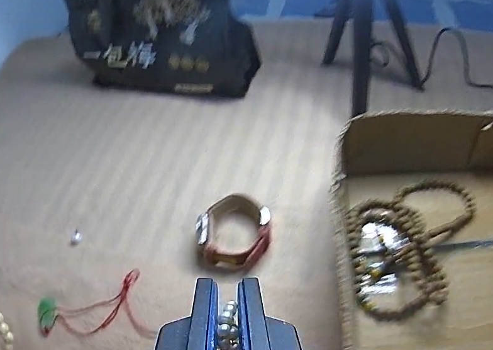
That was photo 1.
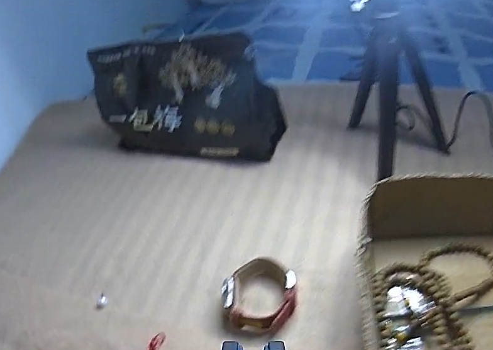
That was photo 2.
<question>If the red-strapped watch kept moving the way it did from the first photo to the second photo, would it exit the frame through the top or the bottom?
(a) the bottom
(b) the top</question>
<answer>(a) the bottom</answer>
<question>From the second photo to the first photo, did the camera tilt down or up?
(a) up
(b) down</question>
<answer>(b) down</answer>
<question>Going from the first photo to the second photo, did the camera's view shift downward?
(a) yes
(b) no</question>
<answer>(b) no</answer>
